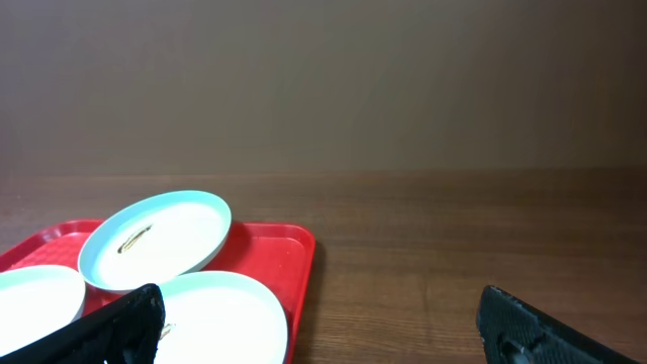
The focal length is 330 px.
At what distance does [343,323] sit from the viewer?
31.4cm

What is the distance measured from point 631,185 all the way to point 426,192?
0.324 metres

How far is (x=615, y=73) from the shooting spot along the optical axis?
513 millimetres

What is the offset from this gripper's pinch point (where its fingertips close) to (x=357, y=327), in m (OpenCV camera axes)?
(0.035, 0.103, 0.213)

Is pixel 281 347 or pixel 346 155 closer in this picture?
pixel 281 347

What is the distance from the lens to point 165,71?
1.880 feet

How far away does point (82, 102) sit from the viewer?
612 millimetres

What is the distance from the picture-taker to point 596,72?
1.690 feet

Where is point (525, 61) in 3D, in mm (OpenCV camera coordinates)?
(326, -190, 518)

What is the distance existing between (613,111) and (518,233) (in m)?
0.312

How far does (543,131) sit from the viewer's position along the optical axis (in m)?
0.564

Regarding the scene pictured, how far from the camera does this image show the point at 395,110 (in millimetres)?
570

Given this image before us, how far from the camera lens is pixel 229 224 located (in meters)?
0.429

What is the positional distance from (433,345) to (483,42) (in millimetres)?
454

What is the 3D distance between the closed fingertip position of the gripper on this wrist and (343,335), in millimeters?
233

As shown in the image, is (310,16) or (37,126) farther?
(37,126)

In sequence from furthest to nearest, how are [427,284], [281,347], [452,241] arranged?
[452,241], [427,284], [281,347]

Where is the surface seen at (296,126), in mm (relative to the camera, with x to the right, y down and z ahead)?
(-43, -98, 598)

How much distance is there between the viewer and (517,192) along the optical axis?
0.521 m

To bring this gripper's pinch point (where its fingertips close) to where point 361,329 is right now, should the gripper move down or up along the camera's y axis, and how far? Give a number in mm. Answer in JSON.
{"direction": "down", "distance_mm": 104}

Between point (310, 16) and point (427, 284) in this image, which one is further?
point (310, 16)

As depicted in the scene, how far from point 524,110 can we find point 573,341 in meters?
0.590

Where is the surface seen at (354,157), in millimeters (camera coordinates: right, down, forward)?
(63, -44, 614)

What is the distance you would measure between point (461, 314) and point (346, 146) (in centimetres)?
36.1

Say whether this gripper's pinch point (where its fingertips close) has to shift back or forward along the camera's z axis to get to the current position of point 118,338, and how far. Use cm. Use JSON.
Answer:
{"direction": "back", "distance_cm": 2.0}

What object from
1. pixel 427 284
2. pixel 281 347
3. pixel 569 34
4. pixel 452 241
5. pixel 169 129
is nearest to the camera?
pixel 281 347

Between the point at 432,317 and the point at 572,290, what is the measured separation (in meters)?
0.154
